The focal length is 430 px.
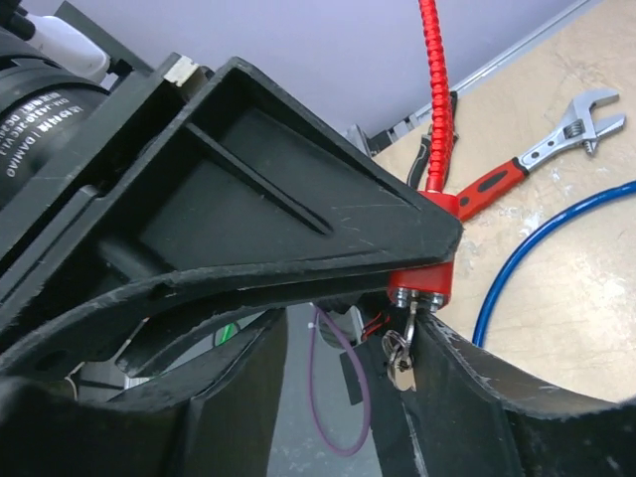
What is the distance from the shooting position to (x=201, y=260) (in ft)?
0.398

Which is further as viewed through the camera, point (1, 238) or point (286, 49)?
point (286, 49)

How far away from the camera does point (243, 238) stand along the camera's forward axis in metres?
0.122

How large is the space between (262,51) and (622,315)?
0.526m

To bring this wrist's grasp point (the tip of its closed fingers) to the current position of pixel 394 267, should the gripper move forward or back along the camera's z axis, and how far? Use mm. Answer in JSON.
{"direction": "back", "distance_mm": 29}

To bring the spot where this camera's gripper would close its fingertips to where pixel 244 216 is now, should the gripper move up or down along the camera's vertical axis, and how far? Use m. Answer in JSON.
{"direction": "up", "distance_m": 0.034}

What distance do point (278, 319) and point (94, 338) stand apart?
4.8 cm

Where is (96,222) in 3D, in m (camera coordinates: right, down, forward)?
(-0.055, -0.004, 0.111)

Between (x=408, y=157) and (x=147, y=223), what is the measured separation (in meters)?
0.537

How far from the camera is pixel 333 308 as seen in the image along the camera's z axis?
1.899 ft

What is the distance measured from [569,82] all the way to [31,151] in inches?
22.20

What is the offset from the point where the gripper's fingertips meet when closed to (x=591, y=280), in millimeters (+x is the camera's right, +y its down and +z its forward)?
(262, 14, 258)

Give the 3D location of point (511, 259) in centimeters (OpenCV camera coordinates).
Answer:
(21.2, 2.3, 45.7)

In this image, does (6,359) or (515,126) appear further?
(515,126)

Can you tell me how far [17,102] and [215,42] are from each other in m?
0.481

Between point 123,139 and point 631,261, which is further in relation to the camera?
point 631,261

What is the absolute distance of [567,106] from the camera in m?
0.494

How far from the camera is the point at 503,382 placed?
0.078 m

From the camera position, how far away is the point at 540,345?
41.3 cm

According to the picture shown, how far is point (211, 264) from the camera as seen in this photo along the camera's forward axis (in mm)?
121

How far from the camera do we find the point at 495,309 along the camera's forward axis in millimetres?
454

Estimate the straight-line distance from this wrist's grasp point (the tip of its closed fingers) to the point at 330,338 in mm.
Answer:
435

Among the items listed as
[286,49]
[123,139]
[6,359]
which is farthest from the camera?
[286,49]

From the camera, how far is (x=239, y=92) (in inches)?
4.92

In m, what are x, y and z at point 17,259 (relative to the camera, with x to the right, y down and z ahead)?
(-0.074, 0.005, 0.111)

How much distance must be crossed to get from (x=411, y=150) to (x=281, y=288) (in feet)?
1.688

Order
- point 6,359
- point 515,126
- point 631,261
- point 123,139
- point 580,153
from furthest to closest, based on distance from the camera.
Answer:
point 515,126
point 580,153
point 631,261
point 123,139
point 6,359
